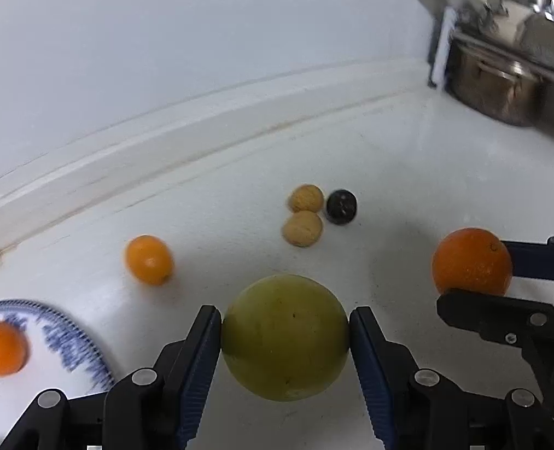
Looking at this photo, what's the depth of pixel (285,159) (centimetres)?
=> 34.3 centimetres.
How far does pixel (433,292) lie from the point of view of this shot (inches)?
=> 8.8 inches.
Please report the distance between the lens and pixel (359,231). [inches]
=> 10.6 inches.
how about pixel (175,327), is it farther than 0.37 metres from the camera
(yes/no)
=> No.
